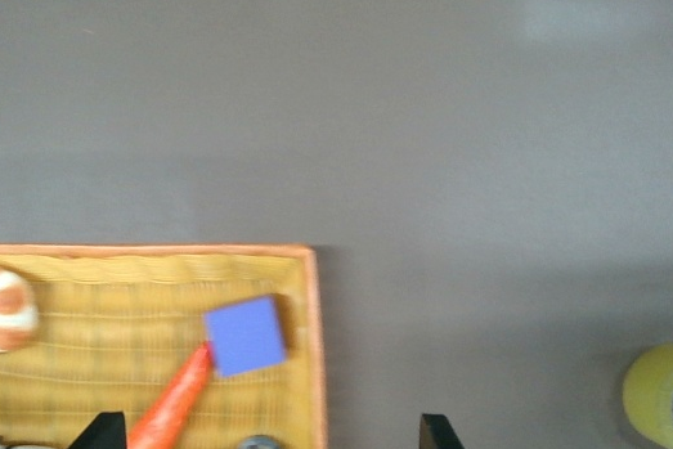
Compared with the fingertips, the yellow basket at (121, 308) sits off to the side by 7.0 inches to the left.
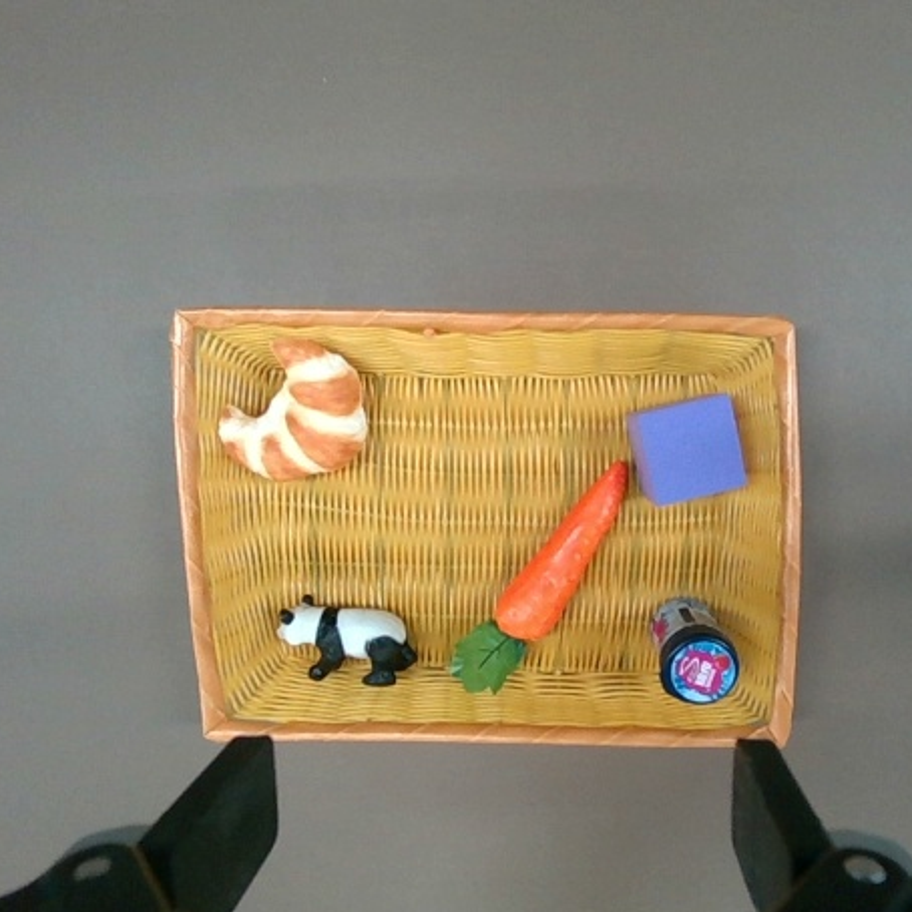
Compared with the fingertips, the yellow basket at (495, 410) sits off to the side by 1.2 inches to the left.
